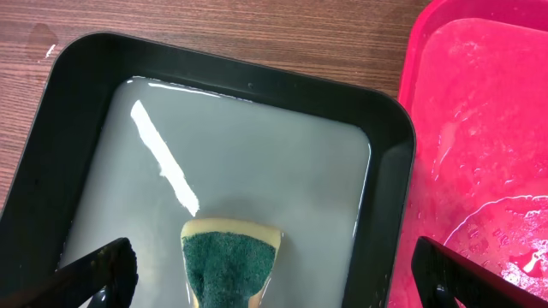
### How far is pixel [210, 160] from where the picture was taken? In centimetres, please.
17.4

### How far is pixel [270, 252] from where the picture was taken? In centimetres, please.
14.4

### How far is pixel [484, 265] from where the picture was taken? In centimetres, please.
16.4

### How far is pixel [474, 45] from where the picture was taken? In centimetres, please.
18.0

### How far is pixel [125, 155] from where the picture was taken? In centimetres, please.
17.5

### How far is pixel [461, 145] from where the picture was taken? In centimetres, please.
17.3

